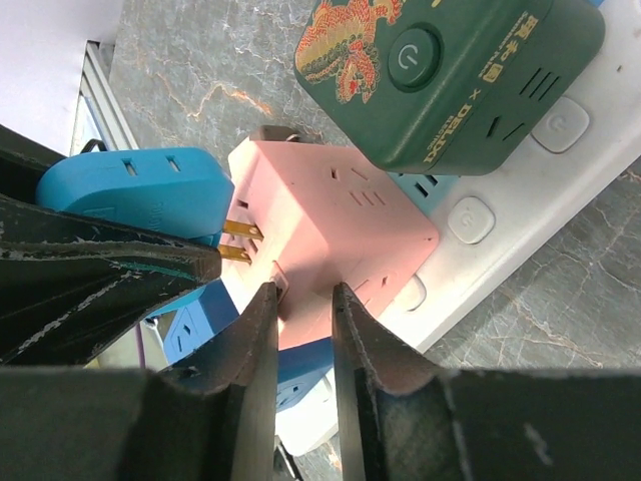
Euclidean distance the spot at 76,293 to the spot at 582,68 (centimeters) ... 16
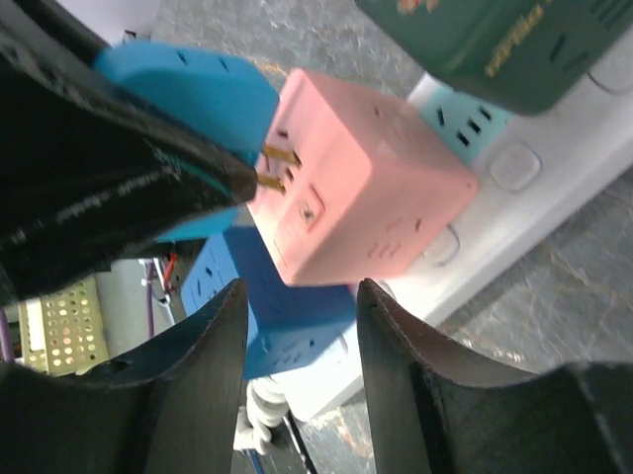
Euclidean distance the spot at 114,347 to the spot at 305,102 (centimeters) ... 59
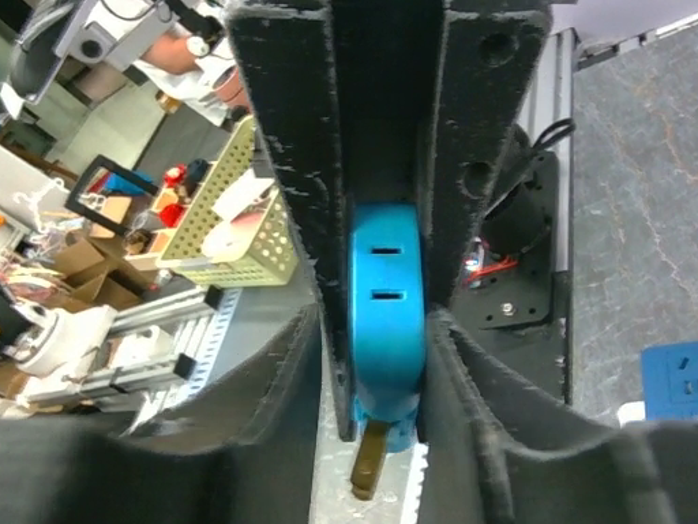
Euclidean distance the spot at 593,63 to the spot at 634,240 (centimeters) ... 28
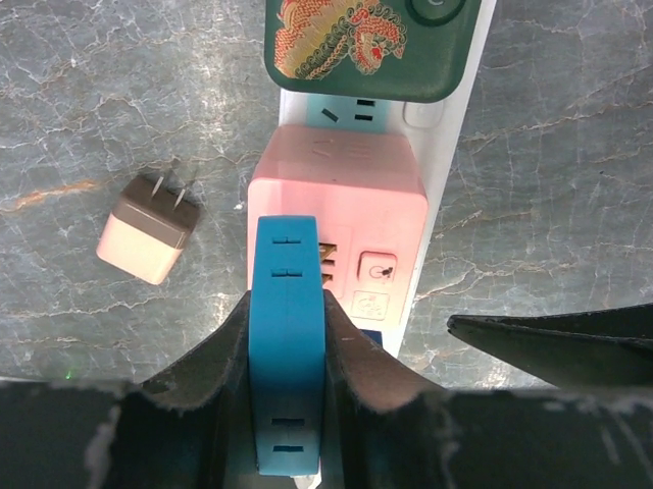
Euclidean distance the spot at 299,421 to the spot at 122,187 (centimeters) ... 19
